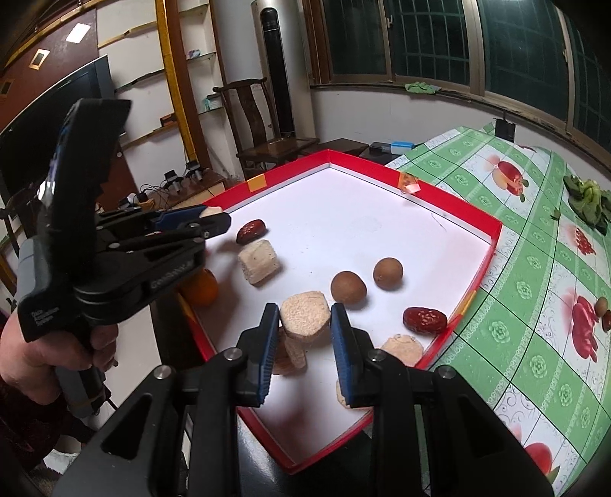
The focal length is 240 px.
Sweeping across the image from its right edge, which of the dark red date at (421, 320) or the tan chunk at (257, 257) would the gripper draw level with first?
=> The dark red date
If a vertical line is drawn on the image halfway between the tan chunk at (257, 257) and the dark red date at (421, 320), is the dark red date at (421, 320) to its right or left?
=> Right
